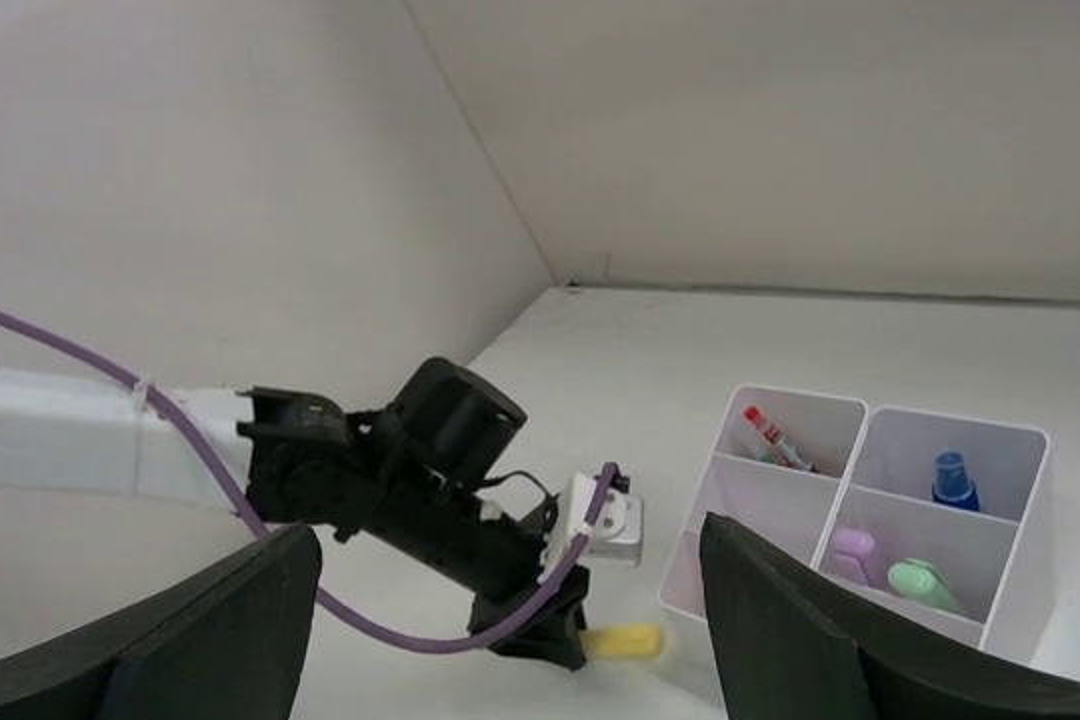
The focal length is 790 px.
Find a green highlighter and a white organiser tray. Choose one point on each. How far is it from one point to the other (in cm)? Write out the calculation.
Green highlighter: pixel (913, 579), depth ~ 39.7 cm
White organiser tray: pixel (993, 555), depth ~ 41.6 cm
Offset in the image plane ~ 5.3 cm
Depth offset = 41.6 - 39.7 = 1.9 cm
Total distance = sqrt(offset in the image plane**2 + depth offset**2) = sqrt(5.3**2 + 1.9**2) = 5.6 cm
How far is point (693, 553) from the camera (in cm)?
52.9
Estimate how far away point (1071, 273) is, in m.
0.657
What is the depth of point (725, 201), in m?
0.845
